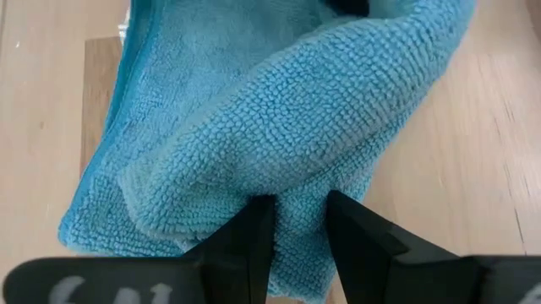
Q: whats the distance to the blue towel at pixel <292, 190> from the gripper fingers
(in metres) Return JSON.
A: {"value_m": 0.017}
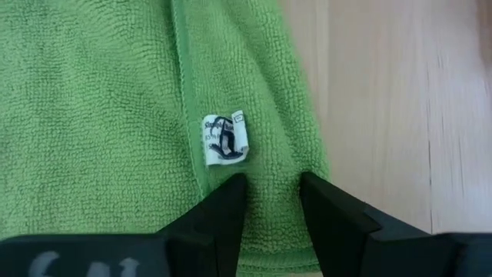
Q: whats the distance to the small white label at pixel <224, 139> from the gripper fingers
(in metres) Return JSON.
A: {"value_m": 0.029}
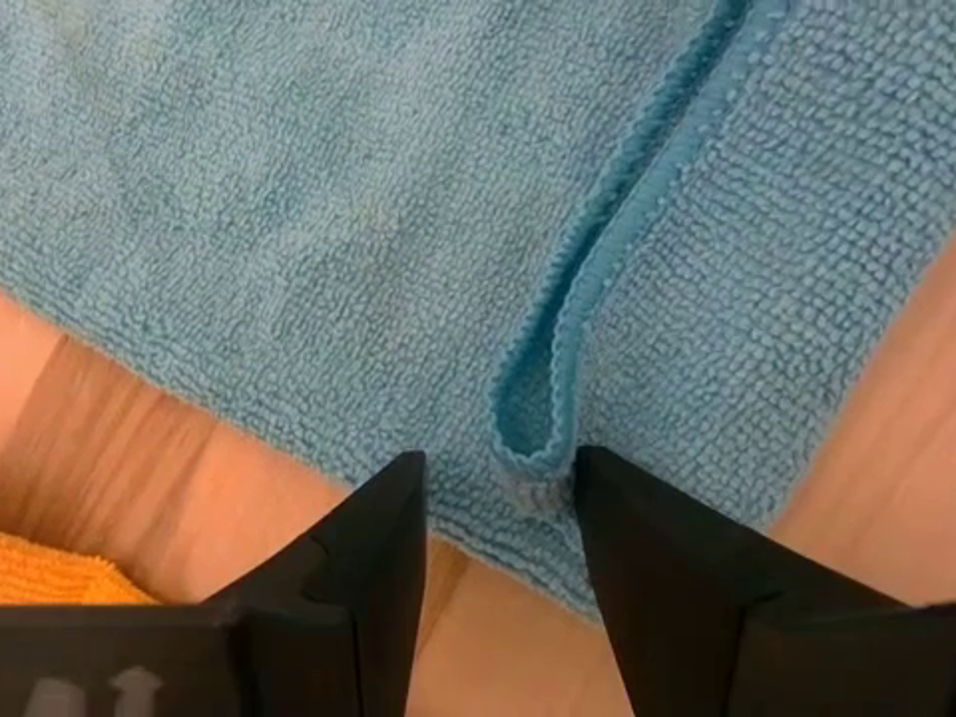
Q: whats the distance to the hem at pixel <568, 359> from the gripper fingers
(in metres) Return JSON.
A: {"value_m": 0.025}
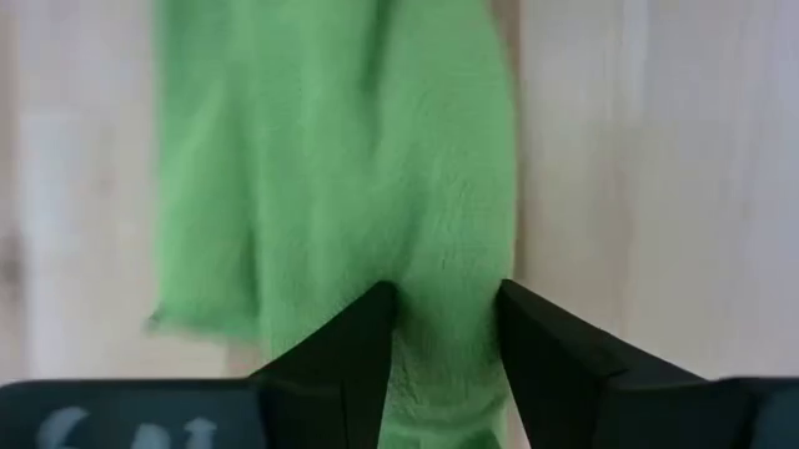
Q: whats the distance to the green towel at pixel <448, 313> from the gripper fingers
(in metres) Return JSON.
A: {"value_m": 0.009}
